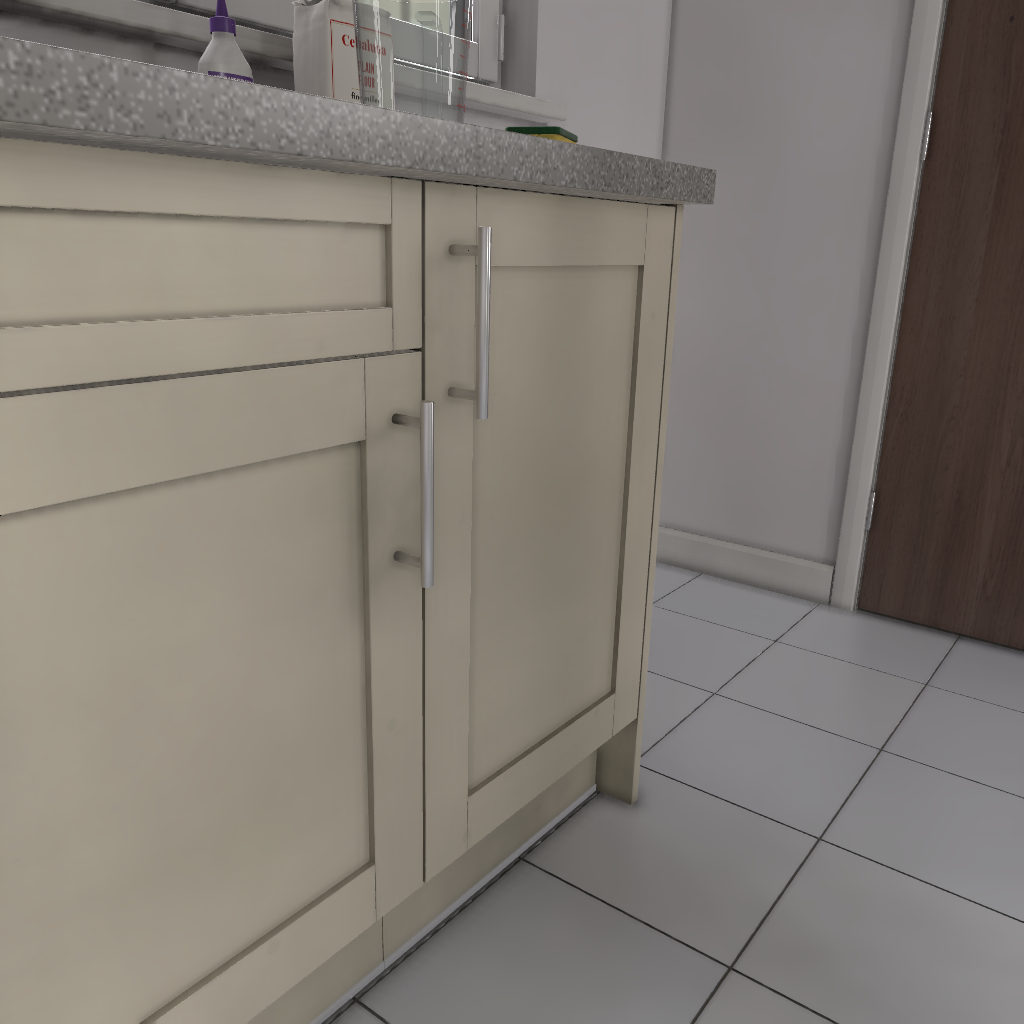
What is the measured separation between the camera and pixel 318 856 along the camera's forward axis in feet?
2.721

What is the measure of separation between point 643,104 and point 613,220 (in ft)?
4.096

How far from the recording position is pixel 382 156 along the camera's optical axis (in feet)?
2.174

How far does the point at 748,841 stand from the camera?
128.5 centimetres

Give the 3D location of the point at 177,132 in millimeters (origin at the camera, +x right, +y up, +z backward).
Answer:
(-200, 227, -532)

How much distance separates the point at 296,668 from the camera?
2.495ft

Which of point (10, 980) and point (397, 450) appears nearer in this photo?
point (10, 980)

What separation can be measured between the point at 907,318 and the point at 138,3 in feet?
5.151

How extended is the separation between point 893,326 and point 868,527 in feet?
1.497

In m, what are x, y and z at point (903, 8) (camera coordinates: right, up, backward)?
(0.791, 1.018, -1.801)

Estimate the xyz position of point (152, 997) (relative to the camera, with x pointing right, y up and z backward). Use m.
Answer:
(-0.285, -0.385, -0.706)

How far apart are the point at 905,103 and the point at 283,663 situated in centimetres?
175.4

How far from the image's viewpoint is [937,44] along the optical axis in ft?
5.834

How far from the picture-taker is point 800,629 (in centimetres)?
201.2

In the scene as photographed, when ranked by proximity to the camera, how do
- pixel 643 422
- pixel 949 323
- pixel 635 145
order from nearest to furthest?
pixel 643 422, pixel 949 323, pixel 635 145

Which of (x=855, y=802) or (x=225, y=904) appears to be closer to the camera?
(x=225, y=904)

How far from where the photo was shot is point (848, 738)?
1567mm

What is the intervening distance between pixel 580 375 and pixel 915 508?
1.282 m

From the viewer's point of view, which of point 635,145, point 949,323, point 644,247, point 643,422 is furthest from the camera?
point 635,145

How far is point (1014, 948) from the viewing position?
110.0cm

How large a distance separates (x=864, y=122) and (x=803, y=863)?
4.936 feet

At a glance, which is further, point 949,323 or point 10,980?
point 949,323

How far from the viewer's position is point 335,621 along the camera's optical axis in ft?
2.581
